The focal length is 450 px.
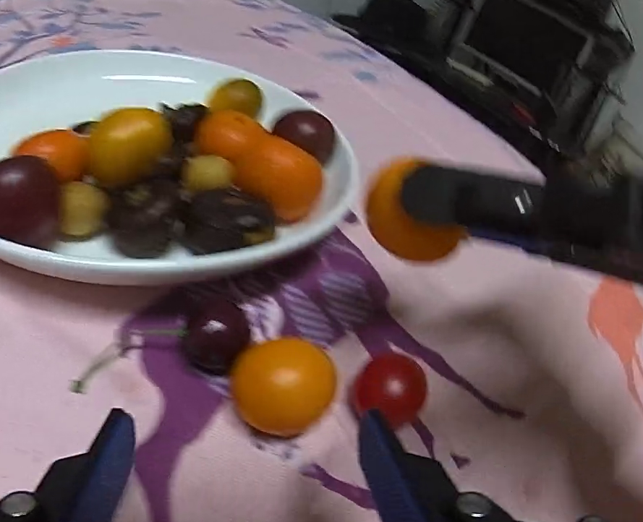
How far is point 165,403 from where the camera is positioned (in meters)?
0.147

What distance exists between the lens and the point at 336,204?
22.3 cm

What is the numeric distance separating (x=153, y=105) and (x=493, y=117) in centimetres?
95.3

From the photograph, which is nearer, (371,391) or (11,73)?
(371,391)

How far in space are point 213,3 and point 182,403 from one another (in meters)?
0.643

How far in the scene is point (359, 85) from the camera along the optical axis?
1.483ft

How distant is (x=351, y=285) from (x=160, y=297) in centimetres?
9.4

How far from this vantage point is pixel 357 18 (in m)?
1.219

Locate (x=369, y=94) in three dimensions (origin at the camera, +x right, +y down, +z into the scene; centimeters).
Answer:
(5.4, -17.4, 44.3)

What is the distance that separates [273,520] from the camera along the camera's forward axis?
129mm

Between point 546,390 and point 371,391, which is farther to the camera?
point 546,390

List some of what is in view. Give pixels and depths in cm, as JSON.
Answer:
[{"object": "red tomato", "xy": [391, 387], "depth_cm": 15.9}, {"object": "dark cherry", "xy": [216, 335], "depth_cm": 15.3}, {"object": "yellow-orange fruit", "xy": [283, 385], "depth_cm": 13.9}]

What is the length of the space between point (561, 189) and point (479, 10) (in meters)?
1.613

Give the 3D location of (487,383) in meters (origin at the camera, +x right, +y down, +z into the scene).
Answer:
(0.085, 0.059, 0.207)

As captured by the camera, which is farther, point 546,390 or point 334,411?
point 546,390

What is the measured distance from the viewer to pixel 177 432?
141 millimetres

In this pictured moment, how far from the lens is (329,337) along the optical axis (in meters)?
0.197

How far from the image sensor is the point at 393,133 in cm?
38.7
